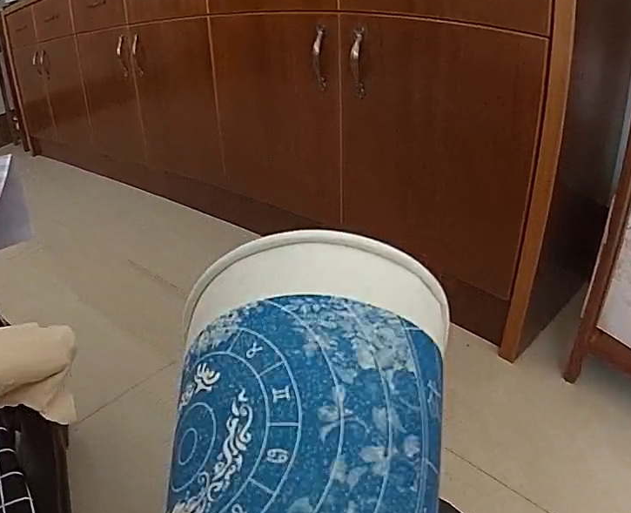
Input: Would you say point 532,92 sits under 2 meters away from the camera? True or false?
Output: true
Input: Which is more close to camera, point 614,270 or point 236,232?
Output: point 614,270
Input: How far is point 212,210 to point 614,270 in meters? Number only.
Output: 1.016
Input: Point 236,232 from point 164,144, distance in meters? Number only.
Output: 0.356
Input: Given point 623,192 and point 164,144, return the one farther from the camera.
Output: point 164,144
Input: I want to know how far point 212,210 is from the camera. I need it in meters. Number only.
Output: 1.440
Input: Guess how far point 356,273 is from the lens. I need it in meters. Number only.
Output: 0.105
